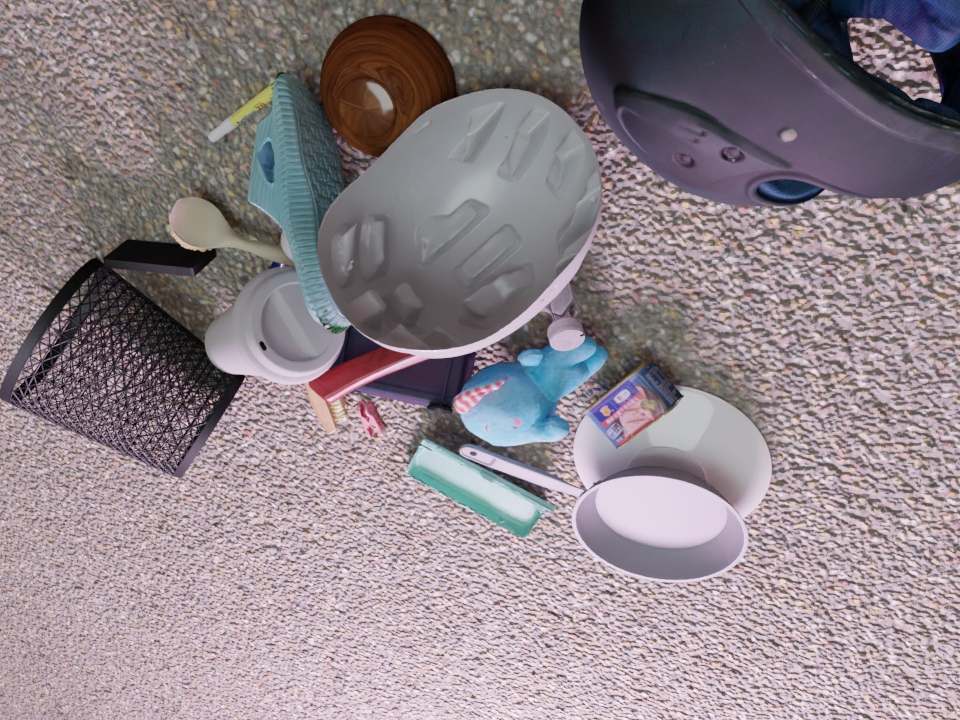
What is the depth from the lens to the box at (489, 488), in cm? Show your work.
Edges: (414, 454), (537, 521)
Physical size across the view ≈ 18.2 cm
Size in pixels = √((537 - 414)² + (521 - 454)²) = 140 px
Focal length ≈ 920 px
Depth = focal length · physical size / size in pixels = 920 · 18.2 / 140 = 119.6 cm
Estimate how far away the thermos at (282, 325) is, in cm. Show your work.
Edges: (209, 359), (300, 287)
Physical size across the view ≈ 13.8 cm
Size in pixels = √((300 - 209)² + (359 - 287)²) = 116 px
Depth = focal length · physical size / size in pixels = 920 · 13.8 / 116 = 109.4 cm
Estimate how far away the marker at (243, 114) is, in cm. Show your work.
Edges: (208, 140), (273, 88)
Physical size across the view ≈ 9.2 cm
Size in pixels = √((273 - 208)² + (140 - 88)²) = 83 px
Depth = focal length · physical size / size in pixels = 920 · 9.2 / 83 = 102.0 cm
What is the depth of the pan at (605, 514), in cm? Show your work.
Edges: (461, 448), (744, 550)
Physical size across the view ≈ 35.6 cm
Size in pixels = √((744 - 461)² + (550 - 448)²) = 301 px
Depth = focal length · physical size / size in pixels = 920 · 35.6 / 301 = 108.8 cm
